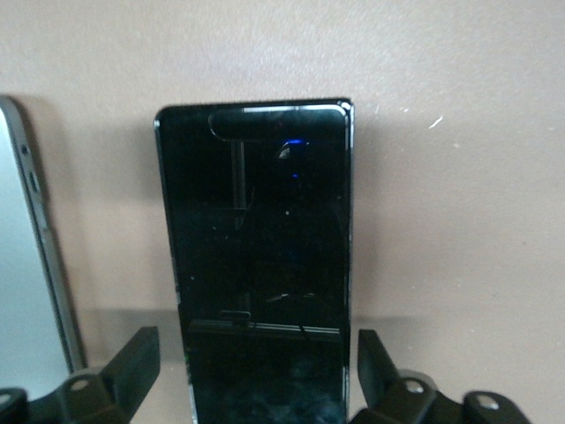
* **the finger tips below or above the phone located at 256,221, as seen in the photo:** below
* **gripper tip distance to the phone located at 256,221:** 69 mm
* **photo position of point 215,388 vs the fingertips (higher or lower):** lower
